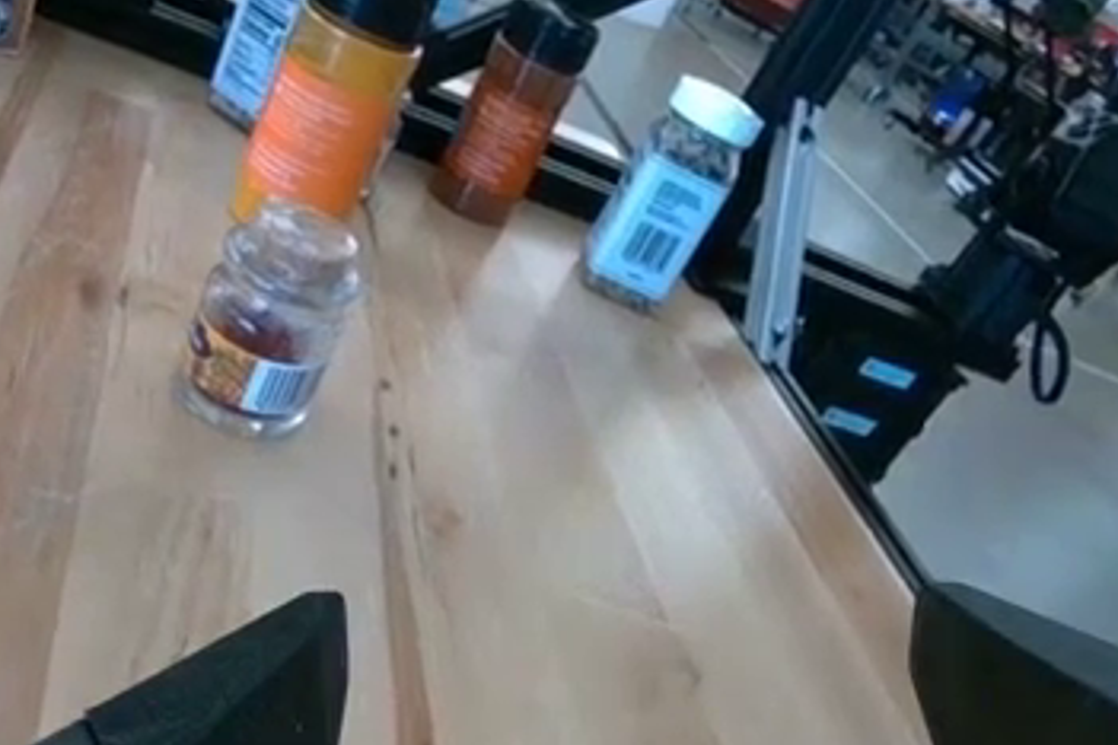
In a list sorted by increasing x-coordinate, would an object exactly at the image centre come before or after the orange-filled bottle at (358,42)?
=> After.
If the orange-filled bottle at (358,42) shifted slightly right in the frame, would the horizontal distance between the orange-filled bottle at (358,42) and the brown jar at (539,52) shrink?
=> Yes.
